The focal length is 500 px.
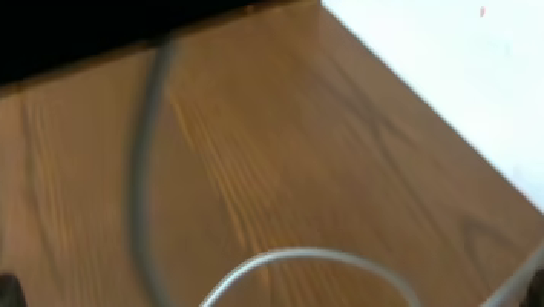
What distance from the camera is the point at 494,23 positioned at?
1.945ft

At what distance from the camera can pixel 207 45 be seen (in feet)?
2.640

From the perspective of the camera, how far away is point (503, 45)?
1.936ft

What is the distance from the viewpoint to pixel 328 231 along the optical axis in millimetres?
563

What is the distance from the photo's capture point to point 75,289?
0.489 meters

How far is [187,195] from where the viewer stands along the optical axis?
0.582 meters

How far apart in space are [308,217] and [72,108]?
35.7 cm

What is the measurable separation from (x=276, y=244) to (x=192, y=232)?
0.305 feet

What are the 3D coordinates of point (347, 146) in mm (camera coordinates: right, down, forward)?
(99, -10, 660)

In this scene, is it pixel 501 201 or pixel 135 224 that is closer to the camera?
pixel 135 224

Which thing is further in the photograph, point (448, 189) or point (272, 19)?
point (272, 19)

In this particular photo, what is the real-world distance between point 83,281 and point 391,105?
47.2cm

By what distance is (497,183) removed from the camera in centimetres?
63.1

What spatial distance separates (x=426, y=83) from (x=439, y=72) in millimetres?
32

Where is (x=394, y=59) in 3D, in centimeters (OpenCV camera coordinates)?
(19.2, -14.8, 77.7)

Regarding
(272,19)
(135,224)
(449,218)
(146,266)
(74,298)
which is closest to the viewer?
(74,298)

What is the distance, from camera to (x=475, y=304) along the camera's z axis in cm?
51.1

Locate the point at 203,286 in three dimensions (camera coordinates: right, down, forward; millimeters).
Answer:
(-69, 132, 502)

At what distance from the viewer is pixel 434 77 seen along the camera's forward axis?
27.85 inches

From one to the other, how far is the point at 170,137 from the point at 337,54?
12.60 inches

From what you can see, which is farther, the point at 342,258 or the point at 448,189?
the point at 448,189

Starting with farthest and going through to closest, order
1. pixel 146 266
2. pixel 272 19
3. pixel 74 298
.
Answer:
1. pixel 272 19
2. pixel 146 266
3. pixel 74 298

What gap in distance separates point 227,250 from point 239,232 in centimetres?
2.8
